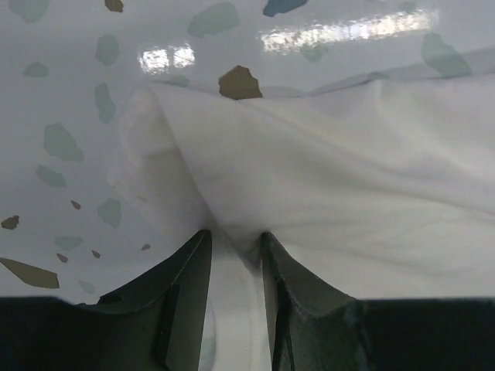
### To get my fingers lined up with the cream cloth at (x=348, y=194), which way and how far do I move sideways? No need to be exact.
0.06 meters right

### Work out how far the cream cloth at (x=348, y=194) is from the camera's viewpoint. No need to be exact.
approximately 0.15 meters

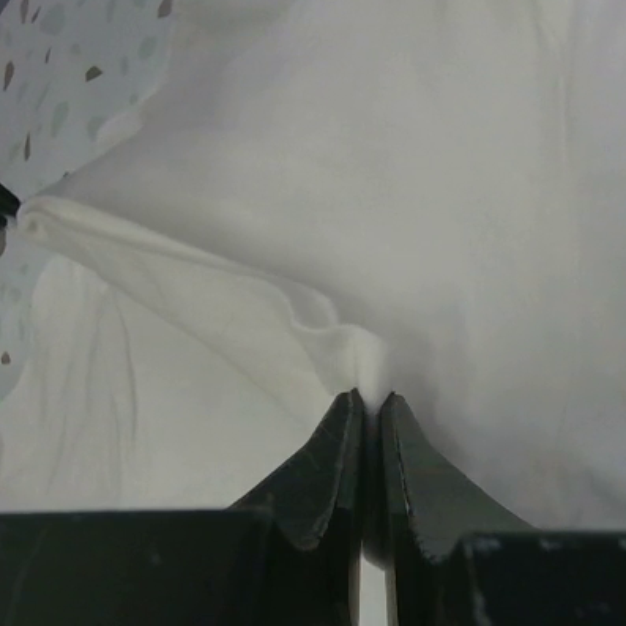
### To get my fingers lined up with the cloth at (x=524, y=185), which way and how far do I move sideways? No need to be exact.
0.04 meters right

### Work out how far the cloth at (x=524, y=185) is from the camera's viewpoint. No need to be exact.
approximately 0.17 meters

